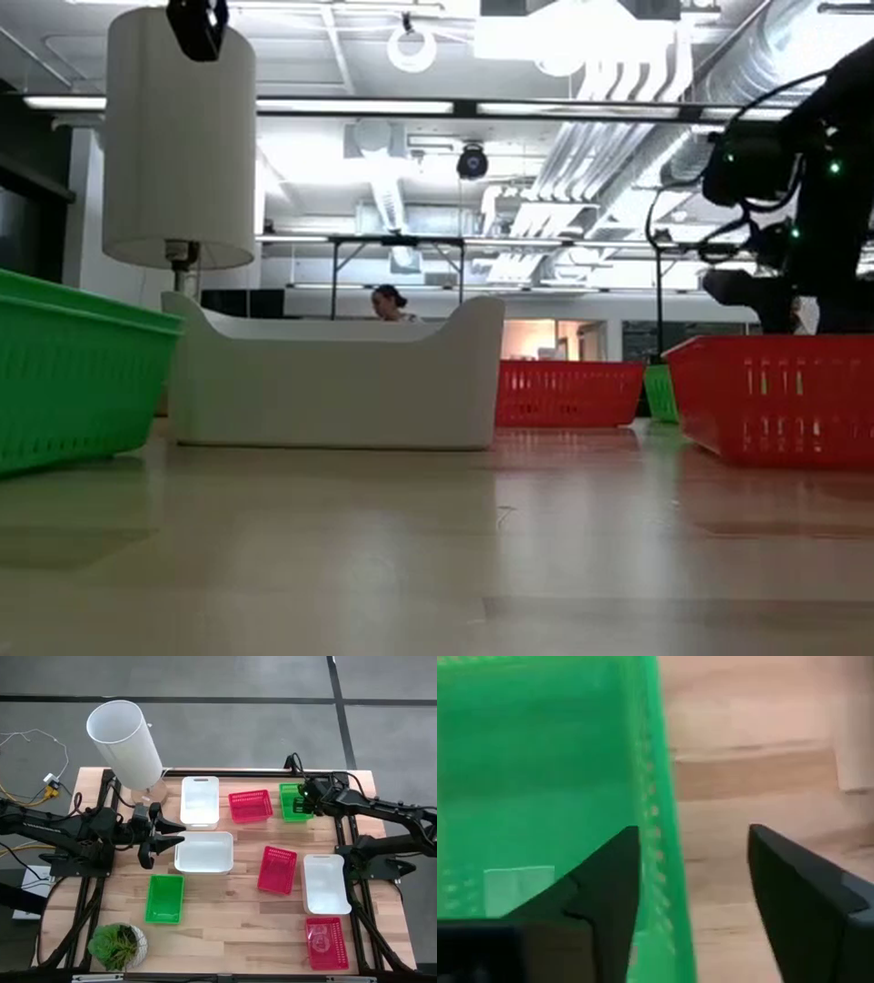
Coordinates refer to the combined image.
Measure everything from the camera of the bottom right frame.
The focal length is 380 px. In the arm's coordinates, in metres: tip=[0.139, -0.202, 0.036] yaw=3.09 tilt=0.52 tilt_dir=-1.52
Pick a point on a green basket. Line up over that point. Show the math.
Green basket: pixel (476, 766)
Going straight down, the gripper lands at: (696, 838)
Gap right in the image ≈ -0.095 m
Gap up in the image ≈ 0.031 m
Image right, in the arm's axes = (cos(yaw), sin(yaw)) = (cos(3.09), sin(3.09)) = (-0.999, 0.052)
Image up, in the arm's axes = (-sin(yaw), cos(yaw)) = (-0.052, -0.999)
Move = gap right · image right + gap up · image up = -0.095 · (-0.999, 0.052) + 0.031 · (-0.052, -0.999) = (0.093, -0.036) m
New position = tip + move = (0.139, -0.202) + (0.093, -0.036) = (0.232, -0.238) m
Length of the move = √(0.093² + (-0.036)²) = 0.100 m
Lined up to begin with (within 0.02 m)? 0.100 ≥ 0.02, so no
